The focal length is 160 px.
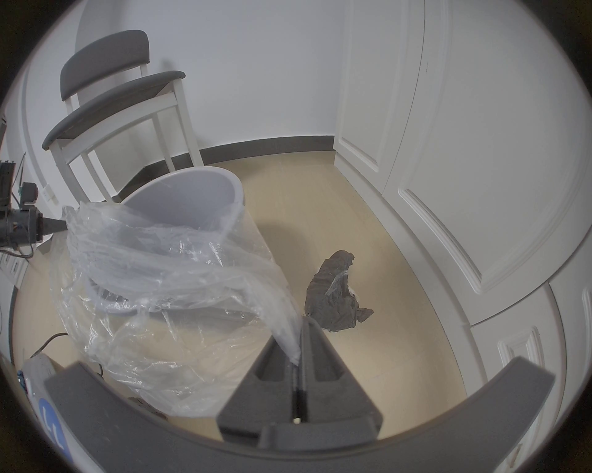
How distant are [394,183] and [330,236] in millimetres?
228

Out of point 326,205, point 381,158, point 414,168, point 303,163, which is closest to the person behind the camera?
point 414,168

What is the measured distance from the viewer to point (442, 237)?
0.827ft

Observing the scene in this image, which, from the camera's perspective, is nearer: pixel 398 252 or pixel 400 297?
pixel 400 297

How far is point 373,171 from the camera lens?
442 mm

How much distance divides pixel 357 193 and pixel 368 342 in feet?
1.675

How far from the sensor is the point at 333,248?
415 mm

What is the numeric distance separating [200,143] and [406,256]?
1026 mm

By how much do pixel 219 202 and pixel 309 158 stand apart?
69.9 cm

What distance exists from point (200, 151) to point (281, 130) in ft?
1.474

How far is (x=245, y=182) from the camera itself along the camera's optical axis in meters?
0.635

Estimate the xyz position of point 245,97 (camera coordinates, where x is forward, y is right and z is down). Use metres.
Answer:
(0.587, -0.238, -0.665)

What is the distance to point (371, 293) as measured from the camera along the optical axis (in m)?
0.331

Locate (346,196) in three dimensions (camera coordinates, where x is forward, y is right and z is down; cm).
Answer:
(56.9, 18.9, -15.0)

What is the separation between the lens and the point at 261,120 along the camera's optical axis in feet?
2.266

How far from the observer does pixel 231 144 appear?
74.3 centimetres

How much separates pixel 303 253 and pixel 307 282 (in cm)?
7.9

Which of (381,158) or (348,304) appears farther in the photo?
(381,158)

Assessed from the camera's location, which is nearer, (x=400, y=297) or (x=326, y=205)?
(x=400, y=297)

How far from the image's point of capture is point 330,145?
2.826 feet

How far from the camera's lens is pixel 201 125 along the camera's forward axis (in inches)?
24.63

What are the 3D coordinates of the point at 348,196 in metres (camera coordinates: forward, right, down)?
(0.572, 0.197, -0.152)

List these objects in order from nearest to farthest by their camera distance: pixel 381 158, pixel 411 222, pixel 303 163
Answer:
pixel 411 222 < pixel 381 158 < pixel 303 163
